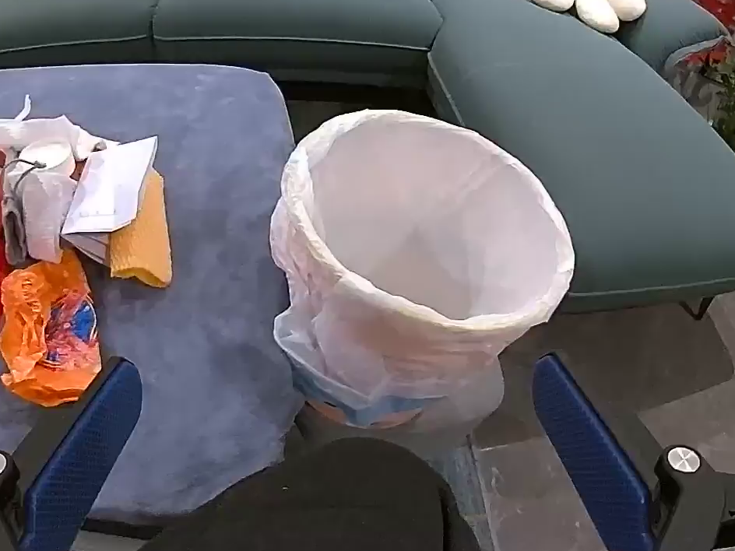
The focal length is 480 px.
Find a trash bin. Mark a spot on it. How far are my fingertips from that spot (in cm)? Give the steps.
Where the fingertips would meet: at (344, 359), depth ≈ 12.9 cm
Trash bin: at (423, 264), depth ≈ 55.0 cm
Ahead = object depth - fingertip depth = 55.0 - 12.9 = 42.1 cm
Right of the fingertips ≈ 9.3 cm
Down from the fingertips ≈ 0.8 cm
Straight-line distance = √(ahead² + right² + down²) = √(42.1² + 9.3² + 0.8²) = 43.1 cm
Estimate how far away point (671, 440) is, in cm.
79.3
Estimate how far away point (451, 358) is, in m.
0.333
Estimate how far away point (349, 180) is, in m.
0.489
